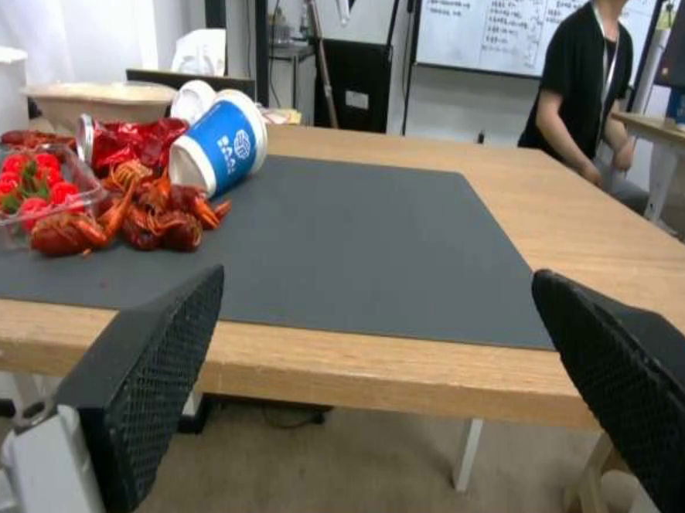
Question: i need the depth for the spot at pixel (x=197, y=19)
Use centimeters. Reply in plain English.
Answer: Along the camera's viewing axis, the spot at pixel (x=197, y=19) is 95 centimeters out.

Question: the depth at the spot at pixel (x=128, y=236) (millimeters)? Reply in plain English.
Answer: The distance from the camera to the spot at pixel (x=128, y=236) is 343 millimeters.

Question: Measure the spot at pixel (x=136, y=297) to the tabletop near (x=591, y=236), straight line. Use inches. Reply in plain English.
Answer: The straight-line distance between the spot at pixel (x=136, y=297) and the tabletop near (x=591, y=236) is 18 inches.

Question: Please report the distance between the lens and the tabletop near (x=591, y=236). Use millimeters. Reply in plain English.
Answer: From the viewpoint of this photo, the tabletop near (x=591, y=236) is 419 millimeters away.

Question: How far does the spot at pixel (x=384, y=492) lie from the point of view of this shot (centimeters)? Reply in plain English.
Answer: The depth of the spot at pixel (x=384, y=492) is 104 centimeters.

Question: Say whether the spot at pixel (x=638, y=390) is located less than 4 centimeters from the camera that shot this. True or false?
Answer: False

